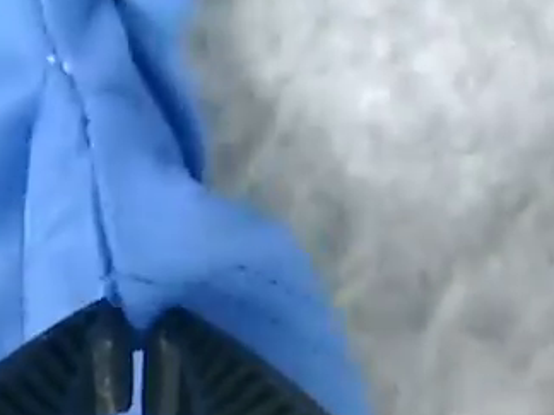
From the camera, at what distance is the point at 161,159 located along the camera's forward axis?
0.408 ft

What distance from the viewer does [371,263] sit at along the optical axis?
0.15 meters

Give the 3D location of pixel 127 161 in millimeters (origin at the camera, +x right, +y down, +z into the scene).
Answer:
(-24, -7, 123)

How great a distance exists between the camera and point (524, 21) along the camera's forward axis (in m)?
0.13

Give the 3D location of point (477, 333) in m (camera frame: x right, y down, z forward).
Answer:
(0.040, 0.025, 0.163)

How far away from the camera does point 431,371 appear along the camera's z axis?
0.17 metres

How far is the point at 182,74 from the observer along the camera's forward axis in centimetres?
12.2

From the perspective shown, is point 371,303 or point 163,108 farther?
point 371,303

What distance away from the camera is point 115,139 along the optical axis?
12.1 centimetres

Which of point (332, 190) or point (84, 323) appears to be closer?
point (84, 323)

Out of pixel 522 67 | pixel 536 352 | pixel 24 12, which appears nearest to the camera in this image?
pixel 24 12

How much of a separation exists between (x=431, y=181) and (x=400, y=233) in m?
0.01

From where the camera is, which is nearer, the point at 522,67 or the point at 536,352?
the point at 522,67

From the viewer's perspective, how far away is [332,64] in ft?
0.44

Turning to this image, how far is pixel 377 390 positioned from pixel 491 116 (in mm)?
63

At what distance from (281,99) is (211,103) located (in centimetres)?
1.2

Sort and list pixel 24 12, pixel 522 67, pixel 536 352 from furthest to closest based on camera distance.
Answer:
pixel 536 352 > pixel 522 67 > pixel 24 12

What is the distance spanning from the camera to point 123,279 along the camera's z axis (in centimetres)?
13.0

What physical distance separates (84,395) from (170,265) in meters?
0.03

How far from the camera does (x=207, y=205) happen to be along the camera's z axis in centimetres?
12.8

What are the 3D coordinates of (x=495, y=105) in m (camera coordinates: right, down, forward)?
(0.037, -0.018, 0.140)

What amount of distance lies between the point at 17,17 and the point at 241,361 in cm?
6.3

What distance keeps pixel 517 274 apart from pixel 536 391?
0.099 feet
